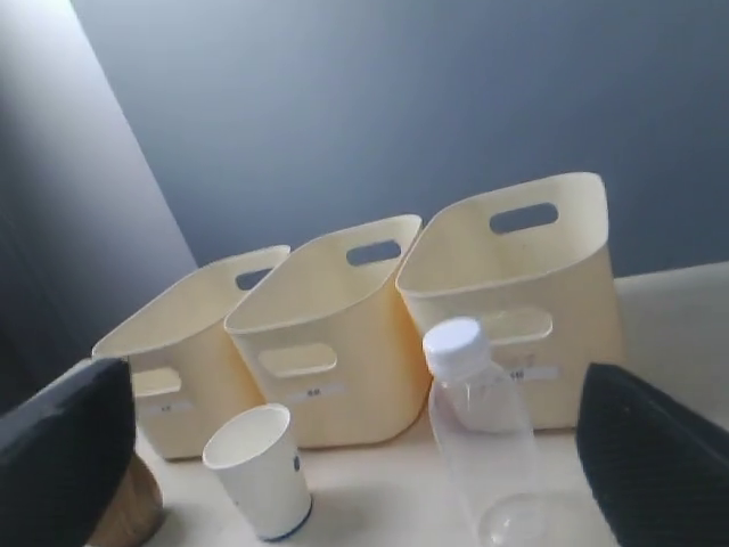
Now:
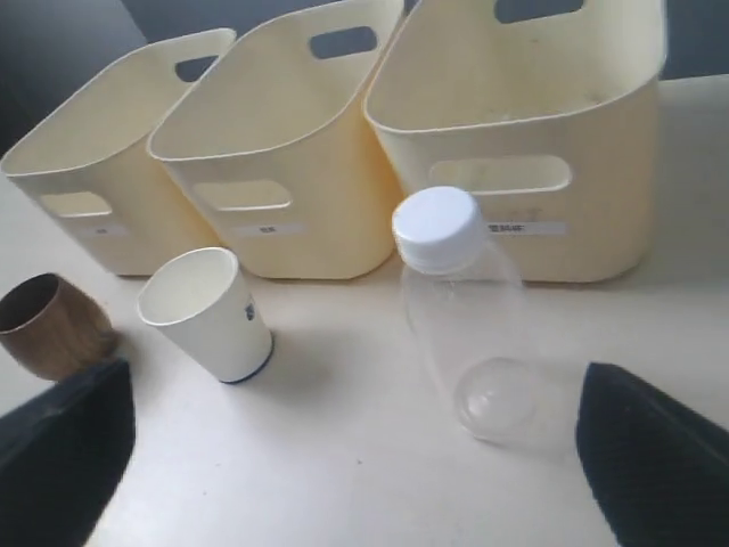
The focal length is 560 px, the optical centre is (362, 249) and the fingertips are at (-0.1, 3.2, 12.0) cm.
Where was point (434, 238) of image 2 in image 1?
[453, 346]
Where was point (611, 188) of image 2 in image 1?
[585, 334]
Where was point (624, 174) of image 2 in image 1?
[594, 322]
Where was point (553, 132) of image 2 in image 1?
[536, 289]
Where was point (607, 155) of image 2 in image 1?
[578, 305]
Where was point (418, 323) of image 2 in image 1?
[446, 445]
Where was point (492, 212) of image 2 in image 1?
[499, 359]
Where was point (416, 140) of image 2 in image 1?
[435, 302]
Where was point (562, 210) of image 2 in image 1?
[550, 355]
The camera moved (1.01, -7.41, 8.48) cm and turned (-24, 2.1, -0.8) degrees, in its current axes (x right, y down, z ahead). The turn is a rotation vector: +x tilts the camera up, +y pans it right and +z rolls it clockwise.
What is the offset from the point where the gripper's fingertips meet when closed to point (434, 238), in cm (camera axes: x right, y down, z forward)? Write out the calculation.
Same point in image 1: (453, 346)
Lens distortion: small
Without the rotation = (453, 346) rotated by (24, -2.1, 0.8) degrees = (433, 109)
Shift in y = 109 − 238 = -129 px
Pixels from centre = 109 − 249 = -140 px
Depth = (focal length × move down − pixels from centre × move ahead) / shift = (560 × (-7.41) − (-140) × 8.48) / (-129) = (-4149.6 − (-1187.2)) / (-129) = -2962.4 / (-129) = 23.0 cm
Right of the camera = (x − centre x) × depth / focal length = (434 − 362) × 23.0 / 560 = 3.0 cm
Down from the camera = (y − centre y) × depth / focal length = (238 − 249) × 23.0 / 560 = -0.5 cm
Offset = (right, down, depth) − fingertips = (3.0, -0.5, 23.0) − (-0.1, 3.2, 12.0) = (3.1, -3.7, 11.0) cm
Would closing now pinch that exact spot? no
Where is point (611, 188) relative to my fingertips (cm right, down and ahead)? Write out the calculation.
Same point in image 1: (585, 334)
Lens distortion: small
Without the rotation = (585, 334) rotated by (24, -2.1, 0.8) degrees = (567, 99)
Shift in y = 99 − 188 = -89 px
Pixels from centre = 99 − 249 = -150 px
Depth = (focal length × move down − pixels from centre × move ahead) / shift = (560 × (-7.41) − (-150) × 8.48) / (-89) = (-4149.6 − (-1272)) / (-89) = -2877.6 / (-89) = 32.3 cm
Right of the camera ≈ 14.2 cm
Down from the camera ≈ -3.5 cm
Offset = (right, down, depth) − fingertips = (14.2, -3.5, 32.3) − (-0.1, 3.2, 12.0) = (14.3, -6.7, 20.3) cm
Would closing now pinch that exact spot? no
